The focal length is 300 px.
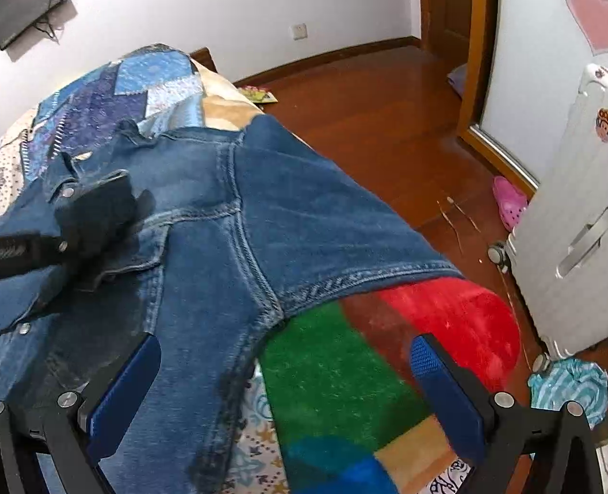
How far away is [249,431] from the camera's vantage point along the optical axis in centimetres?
13.5

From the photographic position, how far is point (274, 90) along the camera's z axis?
1.424m

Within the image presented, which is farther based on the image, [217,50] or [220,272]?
[217,50]

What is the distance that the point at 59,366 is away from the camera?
0.510ft

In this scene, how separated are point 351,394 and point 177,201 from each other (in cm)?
20.2

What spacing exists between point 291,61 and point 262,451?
5.910 feet

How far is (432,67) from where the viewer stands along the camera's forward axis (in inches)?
55.52

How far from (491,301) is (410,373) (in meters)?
0.104

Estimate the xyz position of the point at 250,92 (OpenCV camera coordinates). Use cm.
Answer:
(-26.2, -80.1, 136.7)

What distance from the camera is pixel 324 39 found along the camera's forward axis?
1.438 metres

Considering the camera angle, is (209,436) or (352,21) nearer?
(209,436)

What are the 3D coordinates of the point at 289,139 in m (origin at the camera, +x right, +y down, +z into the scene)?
(-0.013, -0.105, 0.274)

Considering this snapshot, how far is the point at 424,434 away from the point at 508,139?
3.463 feet

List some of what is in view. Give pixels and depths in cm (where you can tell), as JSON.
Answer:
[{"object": "pink shoe", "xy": [510, 205], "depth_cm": 77.3}, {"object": "wooden floor", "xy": [364, 95], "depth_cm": 128.5}, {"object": "bed", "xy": [139, 86], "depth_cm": 53.7}, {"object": "white suitcase", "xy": [589, 224]}, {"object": "teal cloth", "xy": [570, 387]}]

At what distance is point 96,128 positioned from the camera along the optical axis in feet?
1.503

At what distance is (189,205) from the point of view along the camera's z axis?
0.231 meters

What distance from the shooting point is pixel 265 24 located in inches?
48.60
